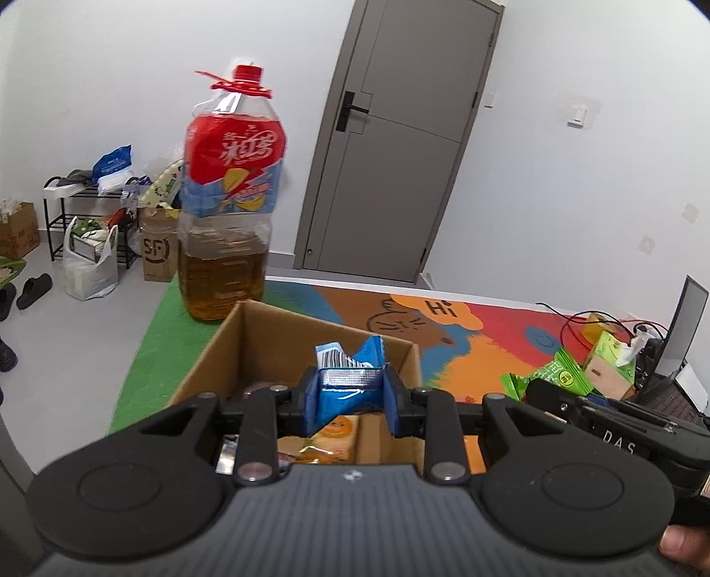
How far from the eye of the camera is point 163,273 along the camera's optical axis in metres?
1.546

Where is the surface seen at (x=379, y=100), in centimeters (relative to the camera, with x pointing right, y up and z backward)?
(14.9, 108.1, -159.5)

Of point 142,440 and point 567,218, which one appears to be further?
point 567,218

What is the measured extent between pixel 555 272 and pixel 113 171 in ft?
7.325

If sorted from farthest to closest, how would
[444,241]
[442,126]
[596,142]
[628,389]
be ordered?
[444,241], [442,126], [596,142], [628,389]

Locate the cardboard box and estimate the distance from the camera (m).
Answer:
[284, 337], 0.280 m

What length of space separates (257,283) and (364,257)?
5.764 ft

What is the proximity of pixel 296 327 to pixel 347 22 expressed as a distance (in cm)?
180.6

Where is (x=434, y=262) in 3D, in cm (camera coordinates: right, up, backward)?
(54.0, 22.2, -211.7)

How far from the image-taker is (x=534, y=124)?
1238 millimetres

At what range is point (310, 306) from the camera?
468 millimetres

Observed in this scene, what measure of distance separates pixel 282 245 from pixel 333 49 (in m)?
1.197

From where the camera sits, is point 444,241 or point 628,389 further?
point 444,241

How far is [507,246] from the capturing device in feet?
4.755

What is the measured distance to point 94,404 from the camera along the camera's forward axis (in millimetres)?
885

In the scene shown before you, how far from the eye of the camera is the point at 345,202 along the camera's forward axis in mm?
1901

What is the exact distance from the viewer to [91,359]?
103.1 cm

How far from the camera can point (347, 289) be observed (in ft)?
1.762
